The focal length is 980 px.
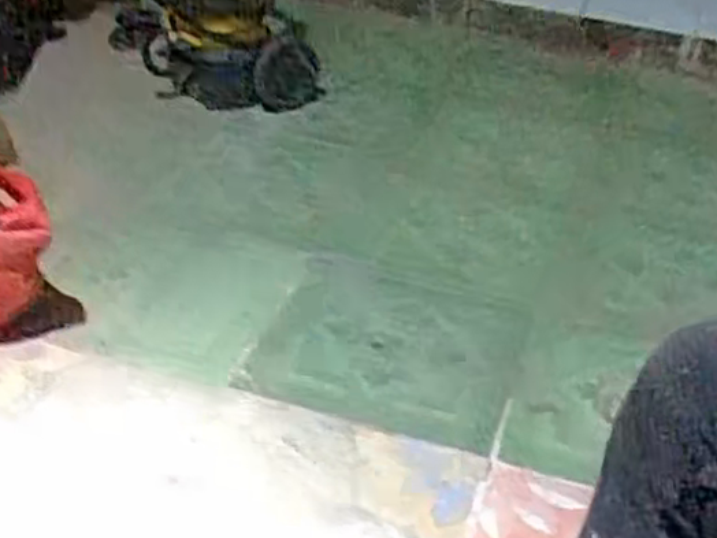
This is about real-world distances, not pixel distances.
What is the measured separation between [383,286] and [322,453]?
351mm

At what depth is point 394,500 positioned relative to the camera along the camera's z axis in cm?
122.5

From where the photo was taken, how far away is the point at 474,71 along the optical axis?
2.12 m

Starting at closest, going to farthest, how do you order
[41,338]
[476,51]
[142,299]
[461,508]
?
[461,508], [41,338], [142,299], [476,51]

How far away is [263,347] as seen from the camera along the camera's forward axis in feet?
4.74

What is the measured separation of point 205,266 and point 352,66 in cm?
71.4

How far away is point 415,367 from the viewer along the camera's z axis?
1.42 m

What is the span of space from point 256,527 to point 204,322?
0.40 metres

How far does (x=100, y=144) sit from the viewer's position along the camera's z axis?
1833mm

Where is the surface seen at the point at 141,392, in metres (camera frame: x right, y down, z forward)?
(-0.296, 0.169, 1.347)

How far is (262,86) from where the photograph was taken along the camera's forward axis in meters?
2.22

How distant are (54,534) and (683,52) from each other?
165.7 cm

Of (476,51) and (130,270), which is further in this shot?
(476,51)

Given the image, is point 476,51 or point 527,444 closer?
point 527,444

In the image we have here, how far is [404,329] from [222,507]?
415 millimetres

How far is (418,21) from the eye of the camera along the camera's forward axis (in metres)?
2.10

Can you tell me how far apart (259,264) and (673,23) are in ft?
3.70

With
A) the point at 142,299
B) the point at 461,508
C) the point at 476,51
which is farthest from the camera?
the point at 476,51

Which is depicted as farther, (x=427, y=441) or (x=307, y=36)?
(x=307, y=36)

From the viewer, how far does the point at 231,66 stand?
84.74 inches

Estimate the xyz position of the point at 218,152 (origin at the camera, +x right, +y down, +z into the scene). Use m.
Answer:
(-0.260, -0.214, 1.868)

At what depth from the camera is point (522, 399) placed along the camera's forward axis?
4.494 ft

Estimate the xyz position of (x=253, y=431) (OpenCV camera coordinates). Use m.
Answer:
(-0.139, 0.217, 1.301)
